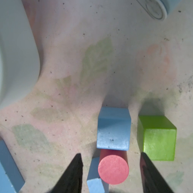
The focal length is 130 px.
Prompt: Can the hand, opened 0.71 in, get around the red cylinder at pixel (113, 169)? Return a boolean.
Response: False

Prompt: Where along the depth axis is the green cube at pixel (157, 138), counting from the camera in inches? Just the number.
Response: 4.5

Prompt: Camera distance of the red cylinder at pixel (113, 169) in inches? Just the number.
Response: 4.8

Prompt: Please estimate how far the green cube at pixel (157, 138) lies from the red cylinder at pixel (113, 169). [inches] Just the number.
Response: 1.9

